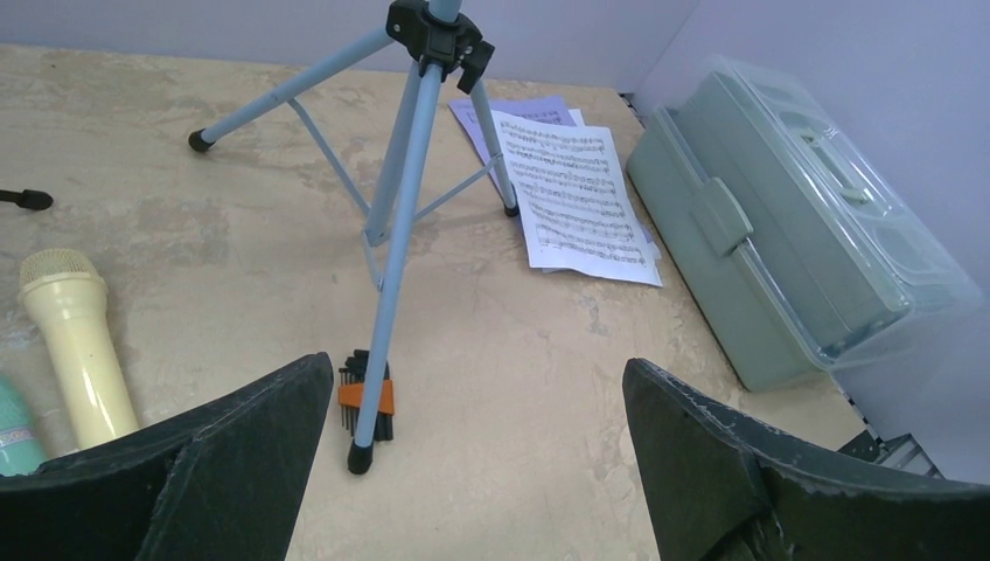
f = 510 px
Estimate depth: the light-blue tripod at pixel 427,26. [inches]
12.4 inches
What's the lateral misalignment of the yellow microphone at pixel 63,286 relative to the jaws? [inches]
12.0 inches to the left
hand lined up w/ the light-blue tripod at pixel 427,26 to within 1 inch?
no
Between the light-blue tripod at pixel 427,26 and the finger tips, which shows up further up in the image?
the light-blue tripod at pixel 427,26
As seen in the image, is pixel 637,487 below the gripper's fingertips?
yes
